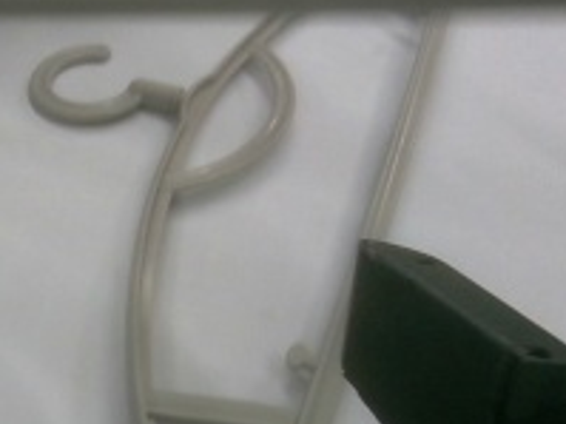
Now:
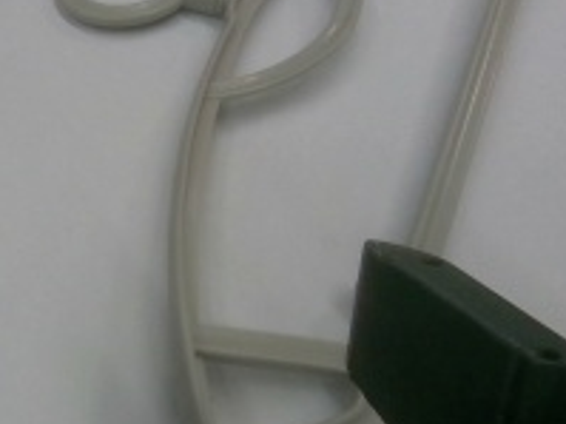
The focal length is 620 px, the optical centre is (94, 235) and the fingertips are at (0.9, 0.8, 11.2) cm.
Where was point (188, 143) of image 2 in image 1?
[146, 225]
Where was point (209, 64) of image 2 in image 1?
[163, 156]
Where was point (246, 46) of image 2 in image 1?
[196, 141]
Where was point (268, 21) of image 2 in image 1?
[216, 118]
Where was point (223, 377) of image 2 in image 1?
out of view
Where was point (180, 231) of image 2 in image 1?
[136, 307]
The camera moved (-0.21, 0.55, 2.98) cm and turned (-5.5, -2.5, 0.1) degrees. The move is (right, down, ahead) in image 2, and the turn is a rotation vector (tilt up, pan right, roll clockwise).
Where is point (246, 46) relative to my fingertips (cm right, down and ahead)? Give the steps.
In image 1: (196, 141)
Lens distortion: small
Without the rotation = (196, 141) rotated by (5.5, 2.5, -0.1) degrees = (226, 78)
Shift in y = 78 - 46 = 32 px
Pixels from centre = 78 - 235 = -157 px
Depth = (focal length * move down - pixels from centre * move ahead) / shift = (620 * 0.55 - (-157) * 2.98) / 32 = (341 - (-467.86)) / 32 = 808.86 / 32 = 25.3 cm
Right of the camera = (x - centre x) * depth / focal length = (246 - 94) * 25.3 / 620 = 6.2 cm
Down from the camera = (y - centre y) * depth / focal length = (46 - 235) * 25.3 / 620 = -7.7 cm
From the fingertips = (right, down, depth) - fingertips = (6.2, -7.7, 25.3) - (0.9, 0.8, 11.2) = (5.3, -8.5, 14.1) cm
Between the fingers? no
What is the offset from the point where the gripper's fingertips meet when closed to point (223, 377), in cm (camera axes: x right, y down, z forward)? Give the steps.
In image 1: out of view, so can't triangulate
Depth: about 18.0 cm
Right of the camera = (x - centre x) * depth / focal length = (223 - 94) * 18.0 / 620 = 3.7 cm
Down from the camera = (y - centre y) * depth / focal length = (377 - 235) * 18.0 / 620 = 4.1 cm
From the fingertips = (right, down, depth) - fingertips = (3.7, 4.1, 18.0) - (0.9, 0.8, 11.2) = (2.8, 3.3, 6.8) cm
Between the fingers? no
